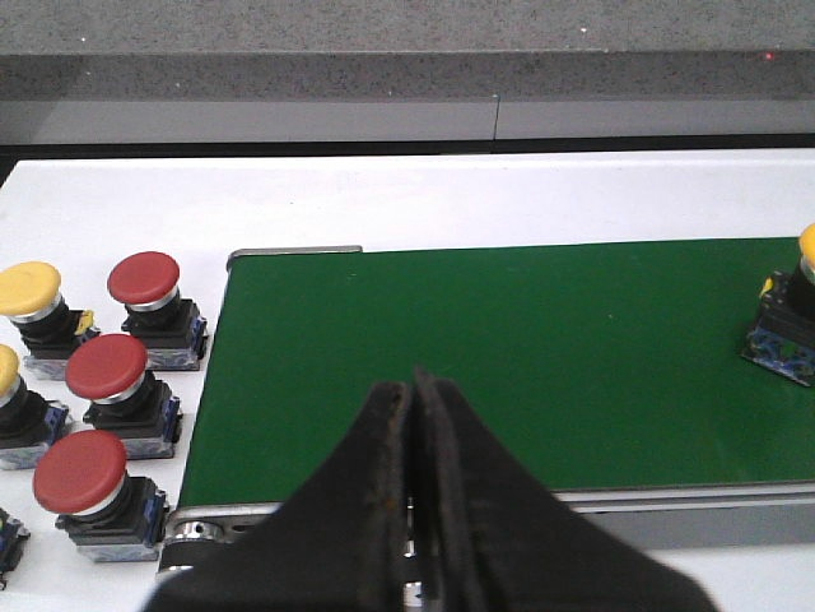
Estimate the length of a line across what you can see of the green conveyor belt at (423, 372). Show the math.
True size ≈ 26.4 cm
Opposite edges: (207, 381), (744, 359)
Apparent size = √((744 − 207)² + (381 − 359)²) = 537 px
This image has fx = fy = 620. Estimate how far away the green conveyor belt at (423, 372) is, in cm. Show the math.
Distance from the camera = focal length × true size / apparent size = 620 × 26.4 / 537 = 30.5 cm
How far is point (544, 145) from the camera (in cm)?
54.9
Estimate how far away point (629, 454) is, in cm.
27.8
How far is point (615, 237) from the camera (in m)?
0.47
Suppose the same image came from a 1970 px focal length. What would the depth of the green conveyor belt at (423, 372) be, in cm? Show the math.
Distance from the camera = focal length × true size / apparent size = 1970 × 26.4 / 537 = 96.8 cm
